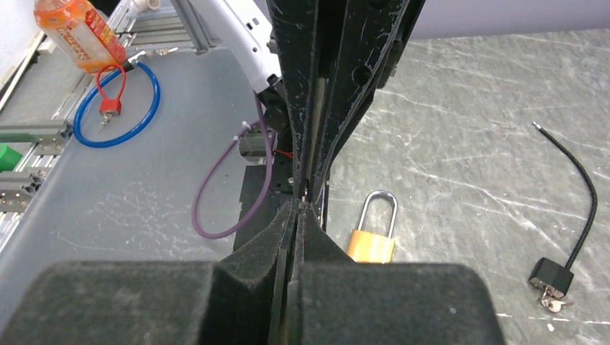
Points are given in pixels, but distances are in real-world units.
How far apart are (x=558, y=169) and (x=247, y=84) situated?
1.745 ft

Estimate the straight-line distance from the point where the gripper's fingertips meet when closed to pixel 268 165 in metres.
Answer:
0.266

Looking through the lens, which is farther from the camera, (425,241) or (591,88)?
(591,88)

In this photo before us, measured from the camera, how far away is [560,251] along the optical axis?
37.8 centimetres

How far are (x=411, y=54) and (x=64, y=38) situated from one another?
678 mm

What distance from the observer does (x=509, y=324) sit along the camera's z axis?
34.6 cm

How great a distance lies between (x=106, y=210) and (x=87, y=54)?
363 millimetres

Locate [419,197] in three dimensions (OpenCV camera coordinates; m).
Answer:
(0.155, 0.037, 0.442)

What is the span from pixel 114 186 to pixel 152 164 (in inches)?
2.73

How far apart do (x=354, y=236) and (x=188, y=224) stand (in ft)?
0.808

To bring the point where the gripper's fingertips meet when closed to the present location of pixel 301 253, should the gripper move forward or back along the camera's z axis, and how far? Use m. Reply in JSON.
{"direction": "back", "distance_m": 0.064}

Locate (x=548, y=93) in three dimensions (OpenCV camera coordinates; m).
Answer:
(0.391, -0.127, 0.507)

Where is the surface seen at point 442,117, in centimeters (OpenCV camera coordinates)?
(21.6, -8.8, 51.1)

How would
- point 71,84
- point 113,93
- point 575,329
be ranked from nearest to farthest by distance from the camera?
1. point 575,329
2. point 113,93
3. point 71,84

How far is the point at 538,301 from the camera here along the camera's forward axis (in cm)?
35.4

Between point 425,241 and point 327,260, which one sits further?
point 425,241

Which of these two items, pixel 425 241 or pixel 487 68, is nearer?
pixel 425 241

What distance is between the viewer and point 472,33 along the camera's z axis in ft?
2.069

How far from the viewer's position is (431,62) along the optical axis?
0.582 m

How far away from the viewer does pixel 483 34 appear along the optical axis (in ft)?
2.068

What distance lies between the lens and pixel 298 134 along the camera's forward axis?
15.8 centimetres

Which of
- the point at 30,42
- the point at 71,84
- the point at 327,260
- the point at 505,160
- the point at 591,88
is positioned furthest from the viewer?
the point at 30,42

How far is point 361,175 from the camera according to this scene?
474 millimetres

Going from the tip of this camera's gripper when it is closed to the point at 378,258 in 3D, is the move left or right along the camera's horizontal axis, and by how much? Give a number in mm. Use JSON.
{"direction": "right", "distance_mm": 89}

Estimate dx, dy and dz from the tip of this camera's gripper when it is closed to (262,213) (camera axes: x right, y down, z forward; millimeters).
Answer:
(-63, 41, 294)

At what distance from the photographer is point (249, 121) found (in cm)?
55.7

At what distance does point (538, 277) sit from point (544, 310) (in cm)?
3.7
